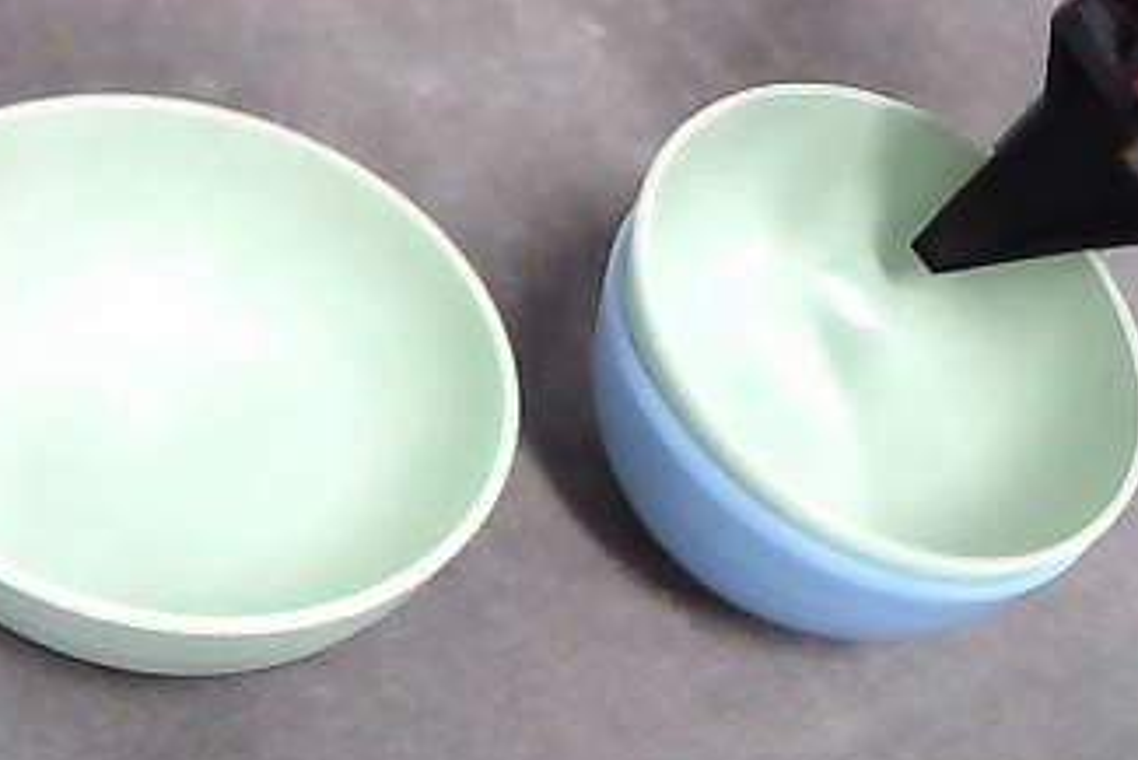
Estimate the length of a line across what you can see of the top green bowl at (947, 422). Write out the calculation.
Physical size ≈ 13.7 cm
Opposite edges: (678, 138), (1090, 538)
Apparent size = √((1090 − 678)² + (538 − 138)²) = 574 px
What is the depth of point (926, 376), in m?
0.44
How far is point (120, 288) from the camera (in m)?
0.37
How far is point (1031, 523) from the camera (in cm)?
39.4
